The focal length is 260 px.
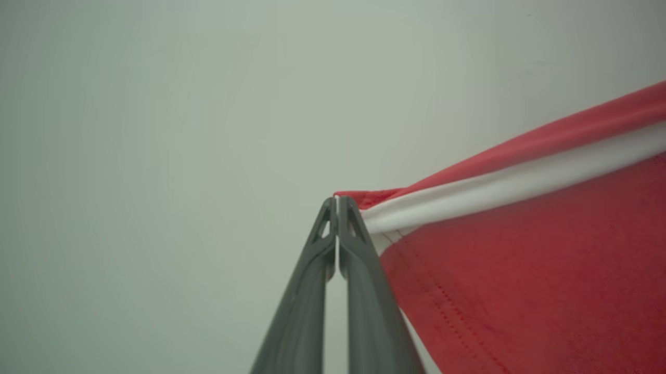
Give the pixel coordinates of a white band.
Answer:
[520, 178]

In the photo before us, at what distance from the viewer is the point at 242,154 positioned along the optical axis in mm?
457

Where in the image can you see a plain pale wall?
(156, 130)

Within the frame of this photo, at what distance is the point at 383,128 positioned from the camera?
1.604ft

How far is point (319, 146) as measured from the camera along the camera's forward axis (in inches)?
18.71
